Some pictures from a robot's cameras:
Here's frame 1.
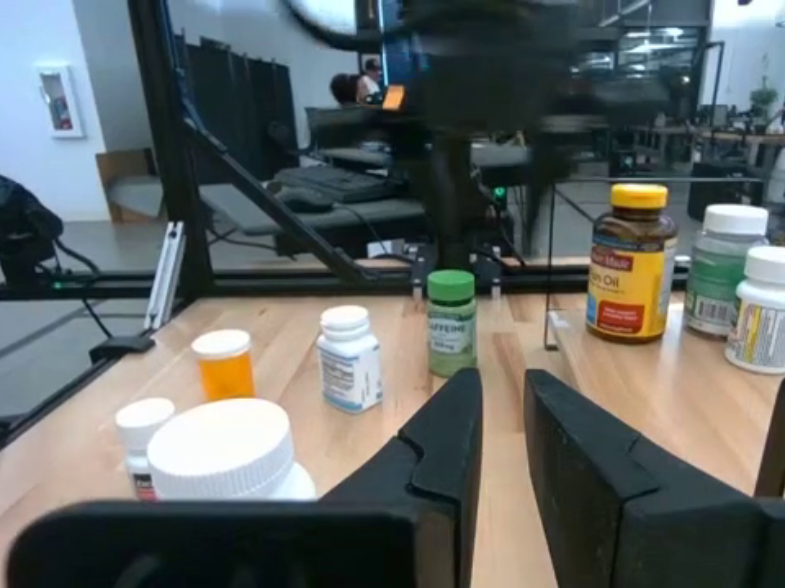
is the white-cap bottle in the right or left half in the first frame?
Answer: left
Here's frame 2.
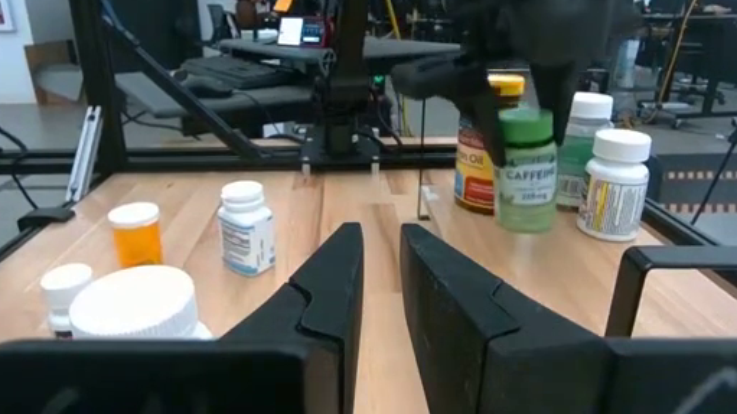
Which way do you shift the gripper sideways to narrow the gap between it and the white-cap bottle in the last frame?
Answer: left
